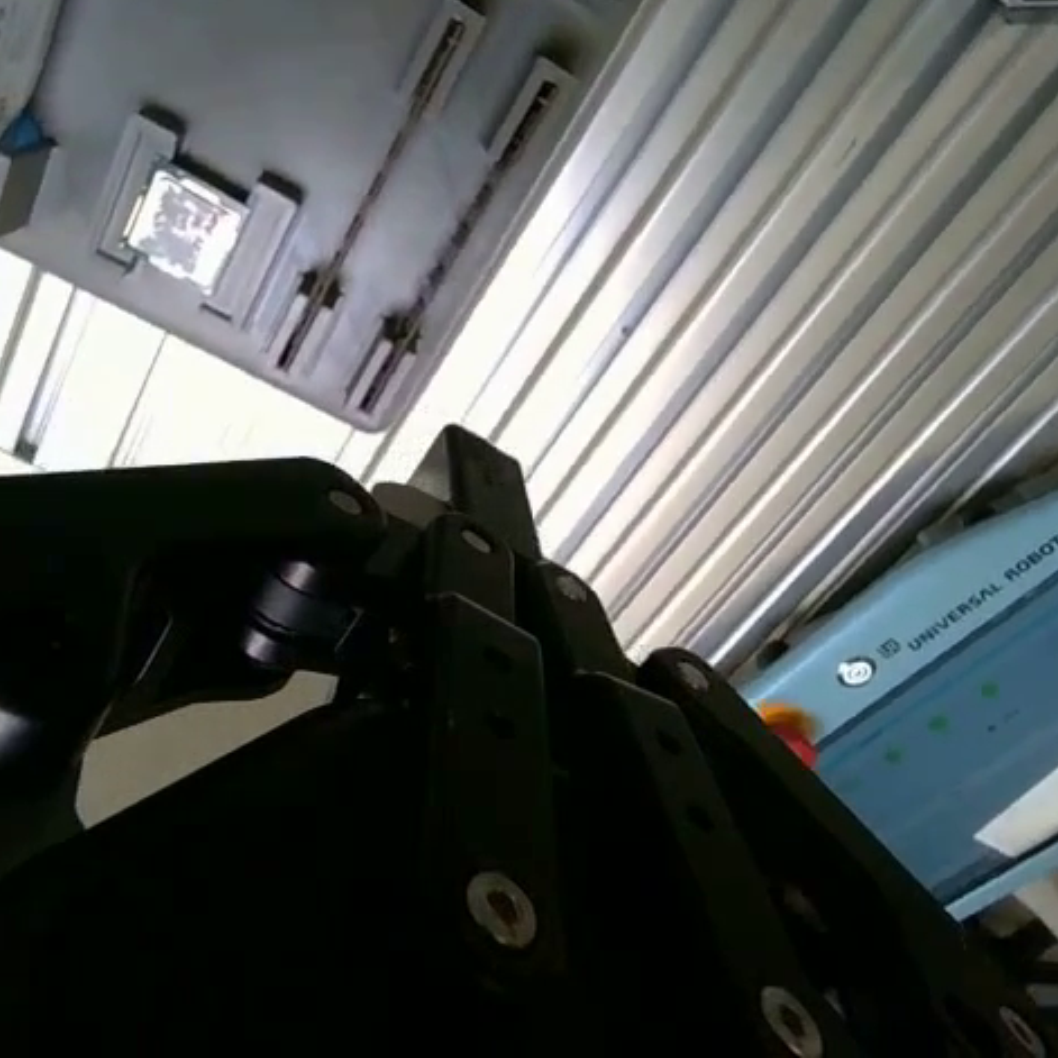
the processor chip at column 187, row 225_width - 3.7 cm
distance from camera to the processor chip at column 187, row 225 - 32.6 cm
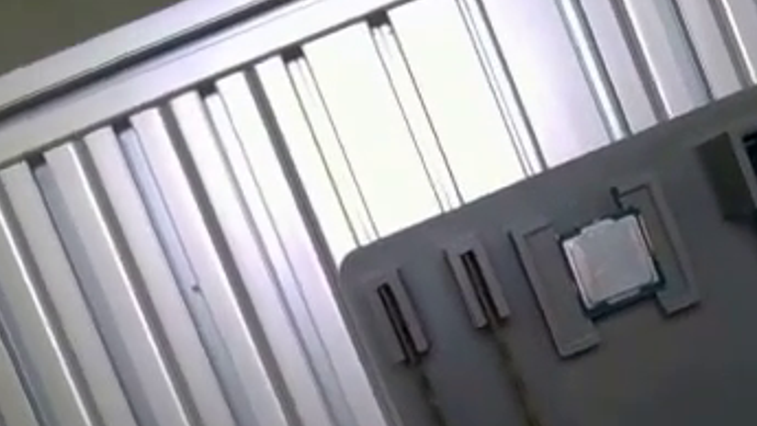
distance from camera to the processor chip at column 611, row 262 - 35.7 cm
